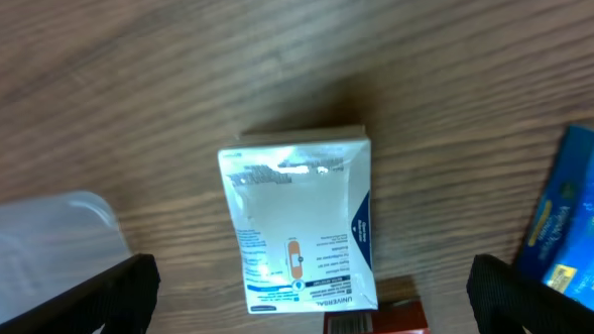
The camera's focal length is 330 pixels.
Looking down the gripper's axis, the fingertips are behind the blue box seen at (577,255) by 72 mm.
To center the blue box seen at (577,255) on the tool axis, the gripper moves 151 mm right and 58 mm down.
